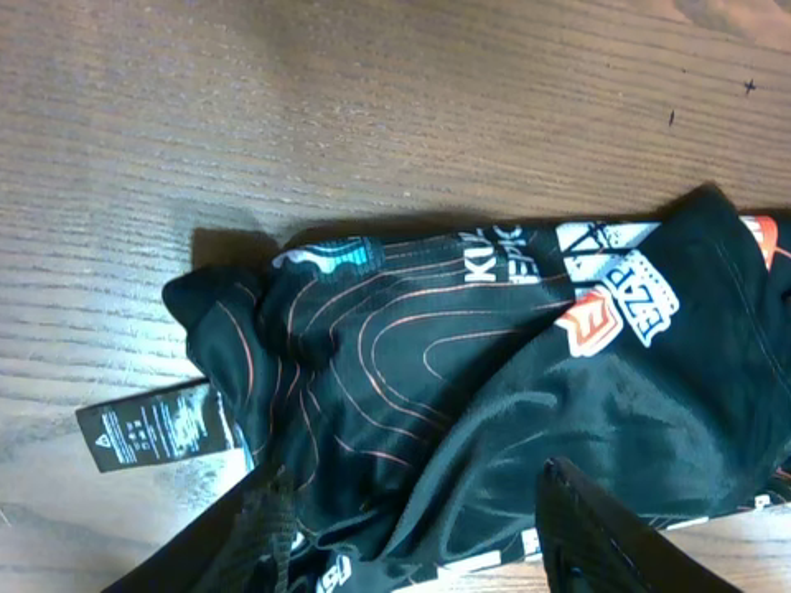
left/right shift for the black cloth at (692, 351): 11.8 cm right
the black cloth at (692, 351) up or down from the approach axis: down
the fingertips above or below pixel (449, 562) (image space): above
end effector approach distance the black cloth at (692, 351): 12.2 cm
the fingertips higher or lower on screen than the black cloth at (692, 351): lower
